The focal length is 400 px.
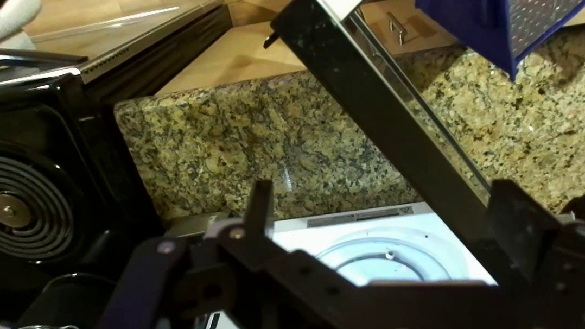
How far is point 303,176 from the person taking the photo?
0.634 metres

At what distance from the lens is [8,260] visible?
0.689 m

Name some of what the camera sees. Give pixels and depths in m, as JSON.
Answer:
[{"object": "bag", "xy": [460, 8], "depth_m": 0.421}]

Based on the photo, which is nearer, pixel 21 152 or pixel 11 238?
pixel 21 152

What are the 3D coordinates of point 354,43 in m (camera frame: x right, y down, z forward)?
(0.038, -0.074, 0.238)

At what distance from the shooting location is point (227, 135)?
0.607 m

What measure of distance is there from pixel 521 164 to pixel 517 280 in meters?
0.330

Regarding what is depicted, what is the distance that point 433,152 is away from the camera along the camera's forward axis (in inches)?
10.53

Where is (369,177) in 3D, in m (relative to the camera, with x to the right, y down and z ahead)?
(0.122, 0.021, 0.626)

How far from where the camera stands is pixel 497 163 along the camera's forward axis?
1.933 feet

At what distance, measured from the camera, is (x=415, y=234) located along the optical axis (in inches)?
23.29

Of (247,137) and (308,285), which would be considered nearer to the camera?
(308,285)

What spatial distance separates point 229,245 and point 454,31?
17.45 inches

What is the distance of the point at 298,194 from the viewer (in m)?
0.650

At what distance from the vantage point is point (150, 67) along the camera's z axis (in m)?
0.711

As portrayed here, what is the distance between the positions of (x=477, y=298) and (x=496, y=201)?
74mm

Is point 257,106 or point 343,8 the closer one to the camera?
point 343,8

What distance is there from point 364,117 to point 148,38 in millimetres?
591
